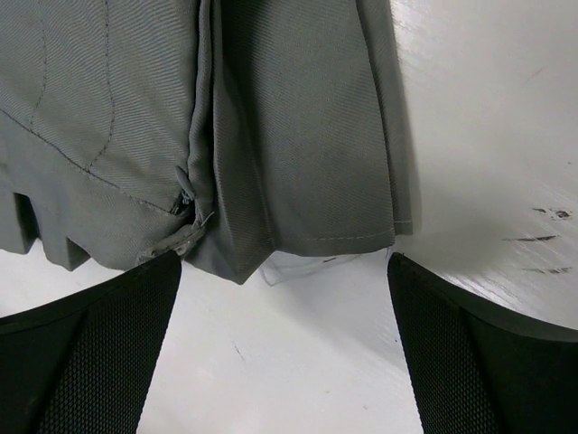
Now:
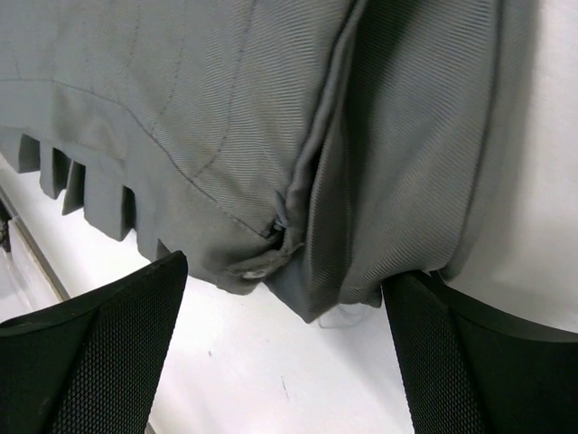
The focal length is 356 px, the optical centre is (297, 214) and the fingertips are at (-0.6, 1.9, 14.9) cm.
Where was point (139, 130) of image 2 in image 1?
[16, 127]
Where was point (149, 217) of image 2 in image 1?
[51, 219]
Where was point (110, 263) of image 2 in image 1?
[22, 281]
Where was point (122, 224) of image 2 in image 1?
[23, 236]
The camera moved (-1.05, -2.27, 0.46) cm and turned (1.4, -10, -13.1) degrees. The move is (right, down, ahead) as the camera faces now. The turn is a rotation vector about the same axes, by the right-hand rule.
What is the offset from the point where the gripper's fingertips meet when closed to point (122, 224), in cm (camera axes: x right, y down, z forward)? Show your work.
In image 1: (23, 236)
Lens distortion: small
Without the rotation = (23, 236) rotated by (-1.4, 10, 13.1) degrees = (112, 192)
Shift in y = 192 - 224 = -32 px
Pixels from centre = 192 - 214 = -22 px
Depth = (focal length * move down - pixels from centre * move ahead) / shift = (356 * (-2.27) - (-22) * 0.46) / (-32) = (-808.12 - (-10.12)) / (-32) = -798 / (-32) = 24.9 cm
Right of the camera = (x - centre x) * depth / focal length = (122 - 297) * 24.9 / 356 = -12.2 cm
Down from the camera = (y - centre y) * depth / focal length = (224 - 214) * 24.9 / 356 = 0.7 cm
Offset = (right, down, depth) - fingertips = (-12.2, 0.7, 24.9) - (-0.6, 1.9, 14.9) = (-11.6, -1.2, 10.0) cm
Between the fingers? no
